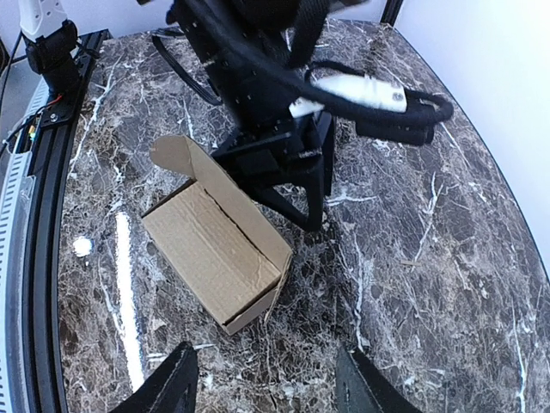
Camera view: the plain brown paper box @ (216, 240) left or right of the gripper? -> left
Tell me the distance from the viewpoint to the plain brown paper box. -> 21.9 centimetres
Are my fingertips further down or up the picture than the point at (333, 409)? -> up
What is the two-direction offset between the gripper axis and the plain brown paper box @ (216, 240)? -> left by 3.9 centimetres, down by 3.0 centimetres
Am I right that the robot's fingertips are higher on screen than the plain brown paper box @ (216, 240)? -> no
